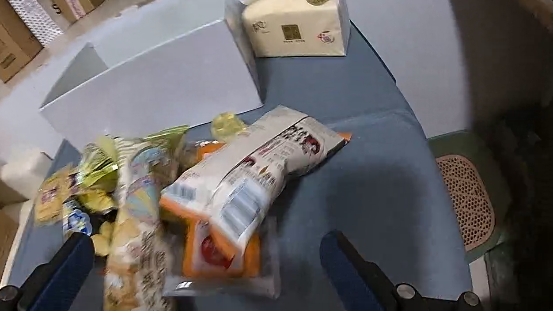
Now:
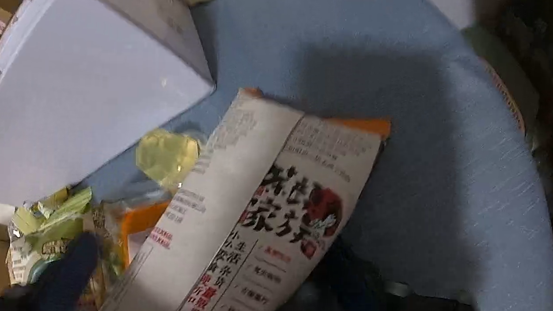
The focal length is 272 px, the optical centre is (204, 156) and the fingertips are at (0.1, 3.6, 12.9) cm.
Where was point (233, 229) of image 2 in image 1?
[277, 136]
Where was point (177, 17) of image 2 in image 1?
[250, 59]
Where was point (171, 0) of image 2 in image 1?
[249, 48]
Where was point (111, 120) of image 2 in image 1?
[197, 102]
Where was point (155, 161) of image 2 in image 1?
[223, 126]
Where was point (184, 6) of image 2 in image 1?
[253, 56]
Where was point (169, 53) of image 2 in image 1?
[249, 74]
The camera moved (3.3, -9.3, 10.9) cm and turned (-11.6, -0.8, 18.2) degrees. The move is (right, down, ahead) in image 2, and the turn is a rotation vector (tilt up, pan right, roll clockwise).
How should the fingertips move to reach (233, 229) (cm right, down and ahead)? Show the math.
In image 1: (277, 136)
Lens distortion: small
Without the rotation = (277, 136) rotated by (11.6, 0.8, -18.2) degrees = (265, 56)
Parallax in y = 56 − 229 = -173 px
Pixels from centre = 56 − 156 = -100 px
Depth = (focal length × move down − pixels from centre × move ahead) / parallax = (272 × (-9.3) − (-100) × 10.9) / (-173) = (-2529.6 − (-1090)) / (-173) = -1439.6 / (-173) = 8.3 cm
Right of the camera = (x − centre x) × depth / focal length = (233 − 204) × 8.3 / 272 = 0.9 cm
Down from the camera = (y − centre y) × depth / focal length = (229 − 156) × 8.3 / 272 = 2.2 cm
Offset = (right, down, depth) − fingertips = (0.9, 2.2, 8.3) − (0.1, 3.6, 12.9) = (0.8, -1.4, -4.6) cm
Would the fingertips close on that exact spot? no
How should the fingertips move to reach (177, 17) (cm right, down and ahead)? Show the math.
In image 1: (250, 59)
Lens distortion: too large to triangulate
Estimated depth ≈ 18.6 cm
Right of the camera ≈ -2.0 cm
Down from the camera ≈ -10.5 cm
Offset = (right, down, depth) − fingertips = (-2.0, -10.5, 18.6) − (0.1, 3.6, 12.9) = (-2.1, -14.1, 5.7) cm
Would the fingertips close on that exact spot? no
